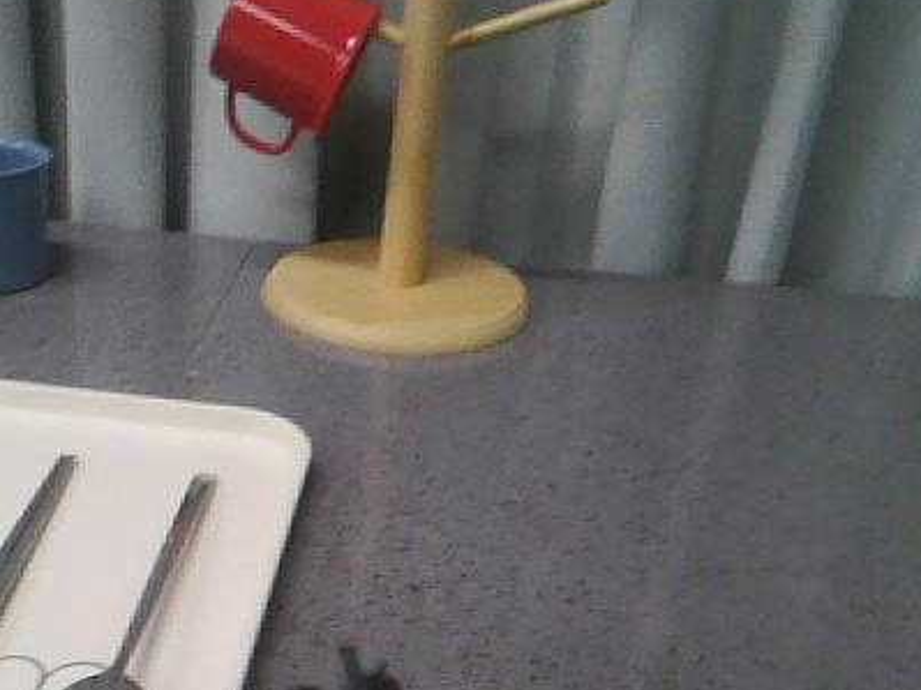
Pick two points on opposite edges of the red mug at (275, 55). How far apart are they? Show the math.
True size ≈ 6.8 cm
Edges: (219, 28), (344, 89)
Apparent size = √((344 − 219)² + (89 − 28)²) = 139 px
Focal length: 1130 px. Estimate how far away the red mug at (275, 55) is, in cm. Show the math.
Distance from the camera = focal length × true size ÷ apparent size = 1130 × 6.8 ÷ 139 = 55.3 cm
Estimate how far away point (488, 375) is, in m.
0.567
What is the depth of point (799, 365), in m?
0.598
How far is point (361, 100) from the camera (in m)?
0.691
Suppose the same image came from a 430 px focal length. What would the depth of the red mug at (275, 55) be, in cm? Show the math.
Distance from the camera = focal length × true size ÷ apparent size = 430 × 6.8 ÷ 139 = 21.0 cm
